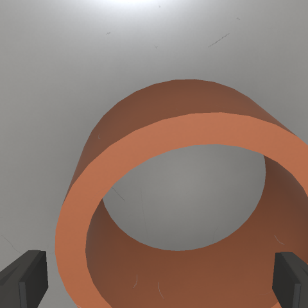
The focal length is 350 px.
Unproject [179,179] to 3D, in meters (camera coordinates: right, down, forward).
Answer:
(0.012, 0.012, 0.157)

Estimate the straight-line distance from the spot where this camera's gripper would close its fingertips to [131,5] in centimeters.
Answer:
9.6

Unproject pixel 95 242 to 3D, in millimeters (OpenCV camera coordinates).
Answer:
(-22, 33, 130)

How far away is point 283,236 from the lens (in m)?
0.14

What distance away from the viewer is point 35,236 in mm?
165

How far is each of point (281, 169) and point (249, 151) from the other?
0.080ft

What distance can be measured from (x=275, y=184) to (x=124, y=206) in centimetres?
6.8

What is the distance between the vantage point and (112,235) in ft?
0.50

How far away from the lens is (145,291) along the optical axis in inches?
5.56

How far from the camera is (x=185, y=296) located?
145 mm

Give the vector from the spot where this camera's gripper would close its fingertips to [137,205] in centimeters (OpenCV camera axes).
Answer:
(-1.0, -1.7, 3.9)

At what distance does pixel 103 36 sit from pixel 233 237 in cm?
10.8

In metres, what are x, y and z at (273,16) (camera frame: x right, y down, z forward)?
(0.046, -0.053, 0.131)

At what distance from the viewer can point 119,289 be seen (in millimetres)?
132

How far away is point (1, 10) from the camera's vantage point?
12.7 cm

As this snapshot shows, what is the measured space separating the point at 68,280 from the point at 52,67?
0.256 ft

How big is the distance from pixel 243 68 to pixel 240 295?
9.2 cm

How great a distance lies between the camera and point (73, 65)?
5.32 inches

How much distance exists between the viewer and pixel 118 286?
132 mm

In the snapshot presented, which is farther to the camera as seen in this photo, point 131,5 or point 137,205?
point 137,205

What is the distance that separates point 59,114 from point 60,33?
3.1cm
